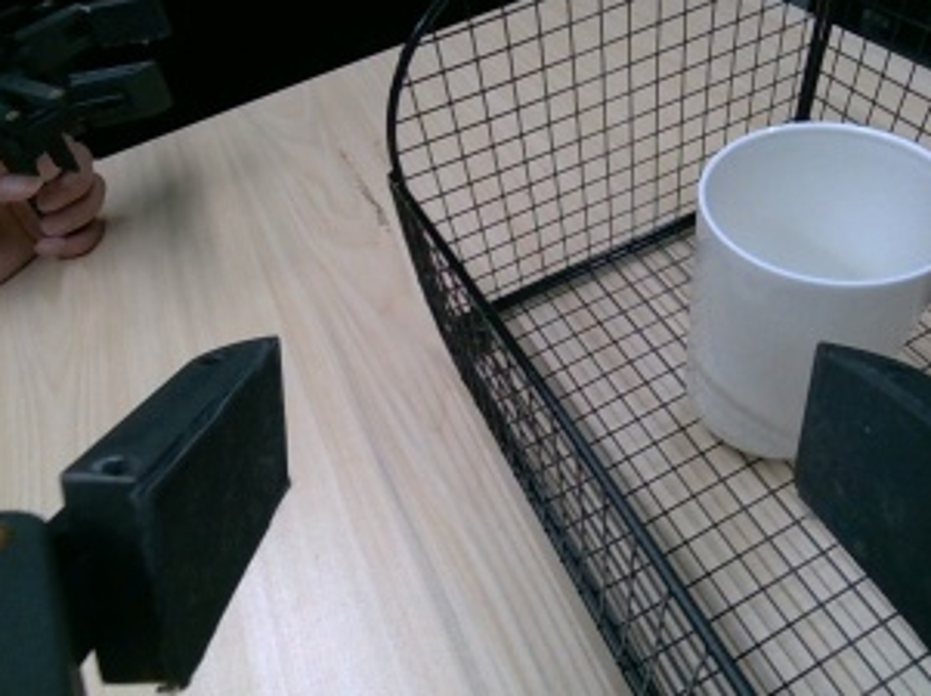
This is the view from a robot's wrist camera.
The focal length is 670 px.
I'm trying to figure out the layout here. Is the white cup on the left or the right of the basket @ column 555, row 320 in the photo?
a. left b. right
b. right
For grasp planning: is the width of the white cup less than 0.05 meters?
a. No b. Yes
a. No
